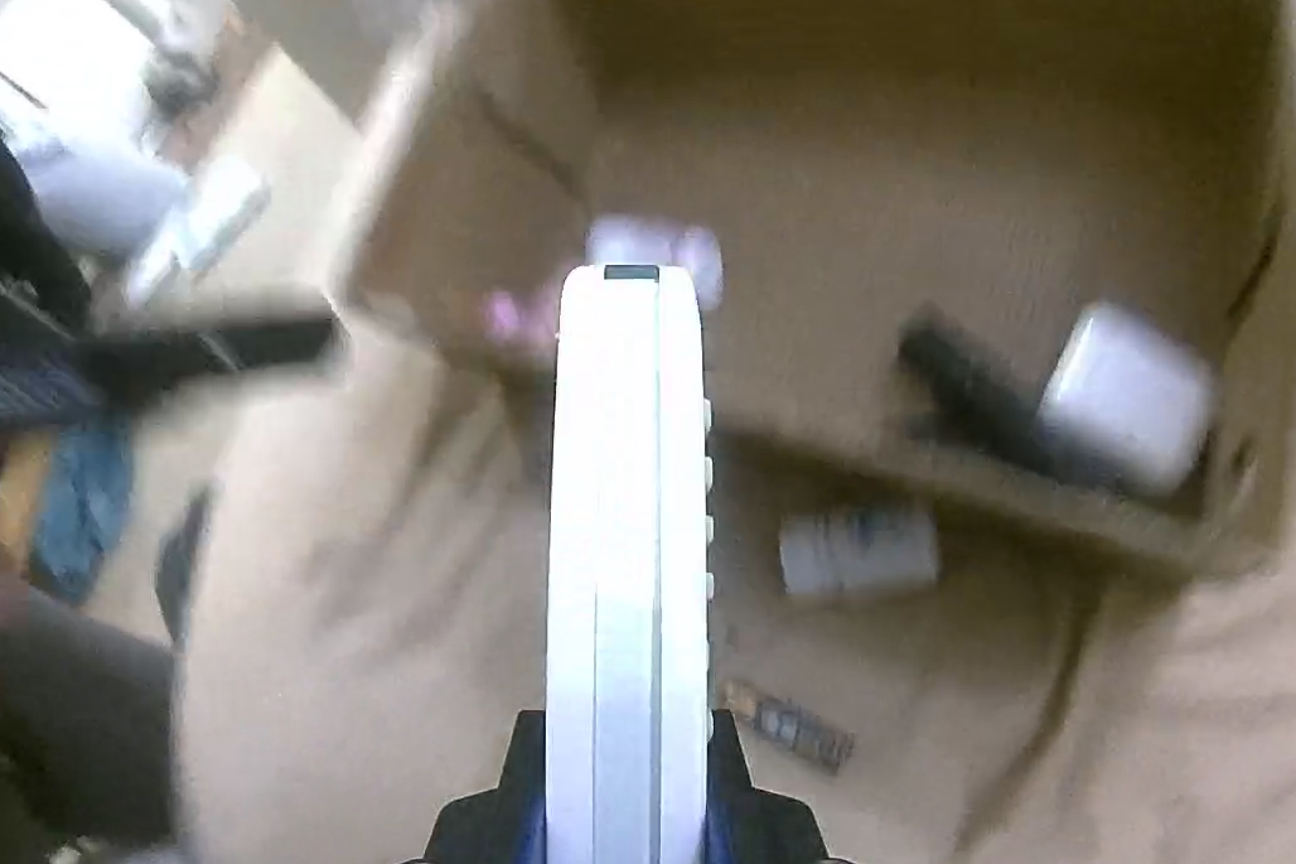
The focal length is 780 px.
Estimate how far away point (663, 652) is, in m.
0.101
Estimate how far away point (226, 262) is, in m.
1.402
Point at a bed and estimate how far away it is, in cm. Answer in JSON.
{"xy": [1265, 738], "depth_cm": 16.6}
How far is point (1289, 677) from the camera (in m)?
0.168
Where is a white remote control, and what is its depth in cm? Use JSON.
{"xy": [627, 674], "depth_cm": 10.0}
